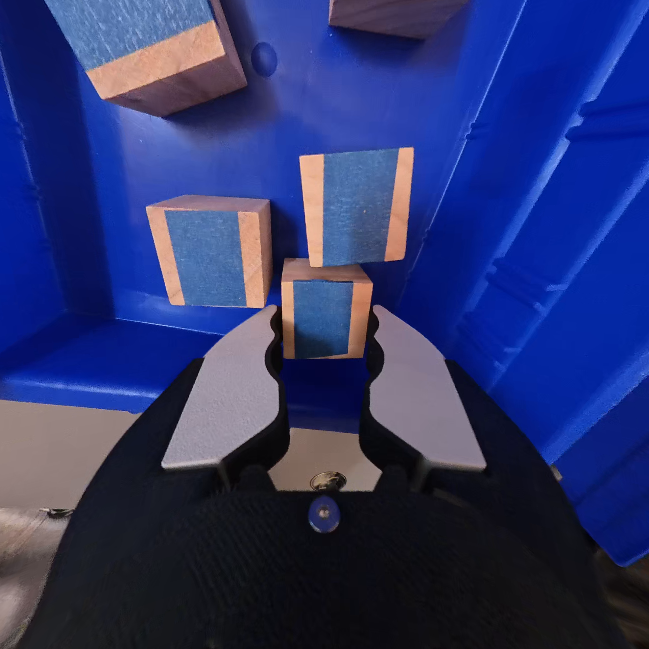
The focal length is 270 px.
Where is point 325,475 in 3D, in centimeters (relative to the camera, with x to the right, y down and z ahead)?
(0.1, 14.3, 25.7)

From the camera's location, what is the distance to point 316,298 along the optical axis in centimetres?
11.6

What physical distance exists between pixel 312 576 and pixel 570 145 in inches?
4.98

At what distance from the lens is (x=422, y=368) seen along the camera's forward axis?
0.089 meters

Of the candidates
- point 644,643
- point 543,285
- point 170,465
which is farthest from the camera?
point 644,643

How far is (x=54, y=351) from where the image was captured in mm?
128

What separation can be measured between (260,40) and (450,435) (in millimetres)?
149

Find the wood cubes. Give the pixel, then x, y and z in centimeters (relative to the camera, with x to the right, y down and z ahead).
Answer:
(326, 309), at (0.1, -0.7, 11.9)

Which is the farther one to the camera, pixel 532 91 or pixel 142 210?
pixel 142 210

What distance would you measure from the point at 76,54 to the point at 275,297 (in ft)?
0.360

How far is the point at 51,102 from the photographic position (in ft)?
0.349

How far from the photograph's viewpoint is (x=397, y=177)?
0.095 meters

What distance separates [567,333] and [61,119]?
197mm

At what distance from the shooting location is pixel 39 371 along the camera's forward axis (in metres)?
0.119

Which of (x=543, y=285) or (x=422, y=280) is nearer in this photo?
(x=543, y=285)

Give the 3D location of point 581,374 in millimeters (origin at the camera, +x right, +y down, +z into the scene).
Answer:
(69, 13, 73)

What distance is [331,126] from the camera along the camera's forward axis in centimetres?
11.8

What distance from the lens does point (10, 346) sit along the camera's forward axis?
123 millimetres

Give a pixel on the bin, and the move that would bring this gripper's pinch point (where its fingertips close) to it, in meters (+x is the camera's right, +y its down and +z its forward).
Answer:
[526, 246], offset (0.068, -0.019, -0.053)
